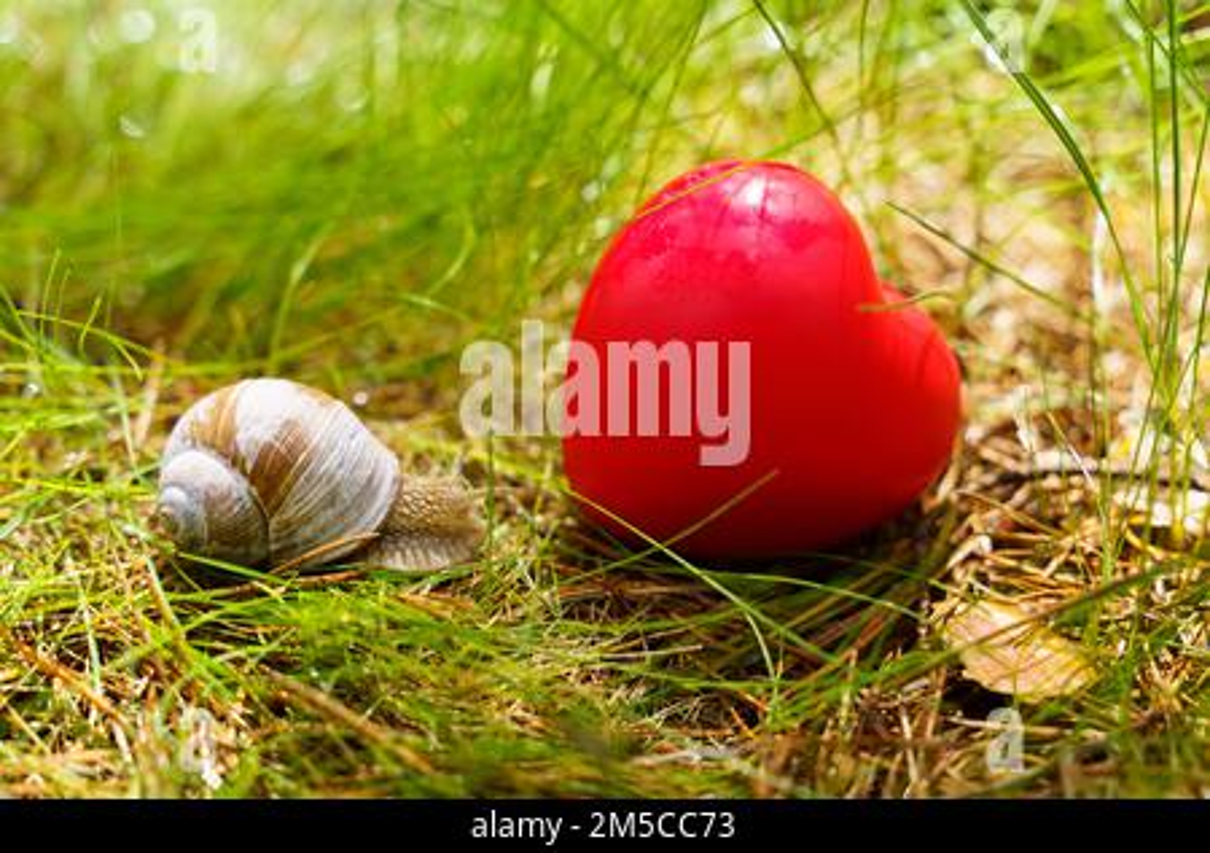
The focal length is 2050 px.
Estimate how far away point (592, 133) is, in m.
0.390
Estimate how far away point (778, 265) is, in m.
0.329
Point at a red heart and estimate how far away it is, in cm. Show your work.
Location: (802, 369)
Edge pixels: (684, 176), (829, 544)
Apparent span = √((829 - 684)² + (544 - 176)²) = 396 px
Physical span ≈ 6.5 cm
Distance from the camera = focal length · physical span / apparent span = 2050 · 6.5 / 396 = 33.6 cm
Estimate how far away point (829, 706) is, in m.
0.317
